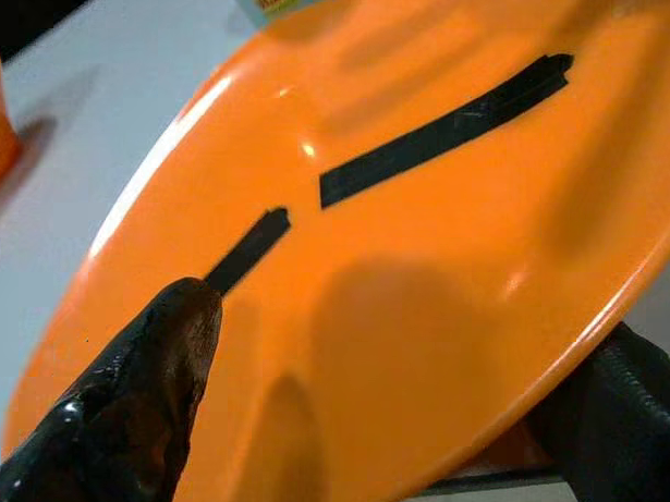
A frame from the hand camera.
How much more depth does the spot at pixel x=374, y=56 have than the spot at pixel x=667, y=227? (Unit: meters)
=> ~0.100m.
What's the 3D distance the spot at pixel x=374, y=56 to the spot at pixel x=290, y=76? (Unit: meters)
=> ~0.047m.
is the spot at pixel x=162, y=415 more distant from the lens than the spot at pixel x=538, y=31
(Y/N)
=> N.
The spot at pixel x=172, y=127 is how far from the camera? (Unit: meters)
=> ~0.226m.
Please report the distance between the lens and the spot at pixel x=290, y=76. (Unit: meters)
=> ~0.198m.
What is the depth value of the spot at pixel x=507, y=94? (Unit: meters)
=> ~0.119m.
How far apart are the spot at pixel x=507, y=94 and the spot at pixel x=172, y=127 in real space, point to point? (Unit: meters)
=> ~0.170m.
